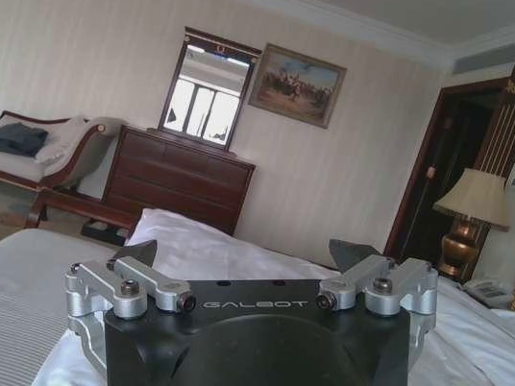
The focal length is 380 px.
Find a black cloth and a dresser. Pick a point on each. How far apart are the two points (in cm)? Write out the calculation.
Black cloth: pixel (17, 138), depth ≈ 297.7 cm
Dresser: pixel (160, 170), depth ≈ 315.6 cm
Gap across the image ≈ 113.4 cm
Depth gap = 315.6 - 297.7 = 17.9 cm
Straight-line distance = √(gap across the image² + depth gap²) = √(113.4² + 17.9²) = 114.8 cm
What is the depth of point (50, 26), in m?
3.46
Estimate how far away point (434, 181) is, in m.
3.57
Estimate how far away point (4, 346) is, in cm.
87.1
